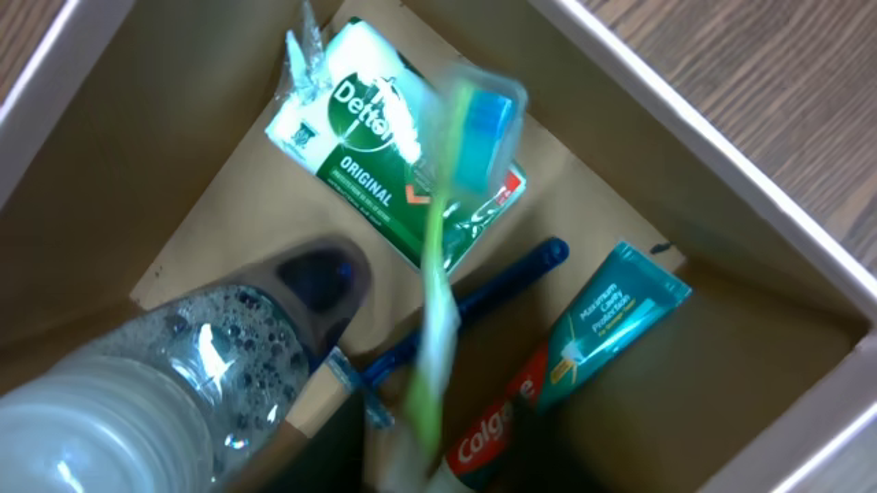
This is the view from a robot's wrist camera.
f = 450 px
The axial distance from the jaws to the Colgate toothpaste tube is 8.3 cm.
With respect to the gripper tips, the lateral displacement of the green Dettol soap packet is 3.2 cm to the left.
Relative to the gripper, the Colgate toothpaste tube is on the right.
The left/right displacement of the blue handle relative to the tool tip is 4.8 cm to the right.
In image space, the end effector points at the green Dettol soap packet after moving up.
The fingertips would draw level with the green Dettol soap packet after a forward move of 9.1 cm.
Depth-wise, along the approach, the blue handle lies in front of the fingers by 10.2 cm.
